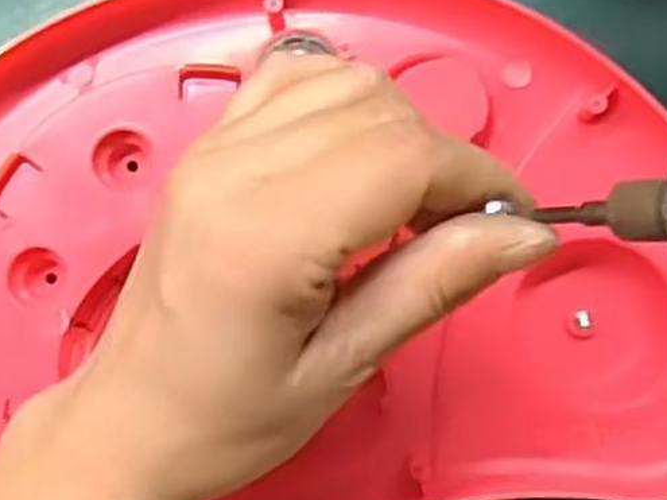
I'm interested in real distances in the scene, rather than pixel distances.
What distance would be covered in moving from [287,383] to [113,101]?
0.16 meters

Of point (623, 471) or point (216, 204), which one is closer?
point (216, 204)

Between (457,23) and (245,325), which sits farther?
(457,23)

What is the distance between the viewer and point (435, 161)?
225 mm

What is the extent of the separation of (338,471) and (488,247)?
0.14 meters

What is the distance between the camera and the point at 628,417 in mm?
344

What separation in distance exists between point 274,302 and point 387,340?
3.4 centimetres

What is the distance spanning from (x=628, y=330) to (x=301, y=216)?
0.590 feet

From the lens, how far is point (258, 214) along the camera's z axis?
0.699ft

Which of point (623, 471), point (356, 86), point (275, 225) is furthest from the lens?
point (623, 471)

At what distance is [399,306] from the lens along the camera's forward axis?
233 millimetres

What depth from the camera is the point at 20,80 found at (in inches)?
13.20

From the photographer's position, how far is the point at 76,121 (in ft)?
1.13

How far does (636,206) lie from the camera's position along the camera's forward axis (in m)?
0.21

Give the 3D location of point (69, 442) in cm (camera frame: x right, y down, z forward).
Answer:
(-6.6, 4.8, 24.8)

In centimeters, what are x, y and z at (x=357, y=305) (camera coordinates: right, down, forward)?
(0.5, 1.3, 23.5)

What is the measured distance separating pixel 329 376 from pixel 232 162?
0.06 meters

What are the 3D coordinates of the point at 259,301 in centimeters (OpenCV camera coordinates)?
(-1.6, 1.1, 21.5)

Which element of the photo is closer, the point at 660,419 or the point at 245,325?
the point at 245,325

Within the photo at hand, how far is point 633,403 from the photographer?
1.134 ft

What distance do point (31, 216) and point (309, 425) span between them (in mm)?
154

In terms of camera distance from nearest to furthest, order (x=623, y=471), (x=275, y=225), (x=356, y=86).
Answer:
1. (x=275, y=225)
2. (x=356, y=86)
3. (x=623, y=471)

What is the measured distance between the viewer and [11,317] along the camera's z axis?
1.121 feet
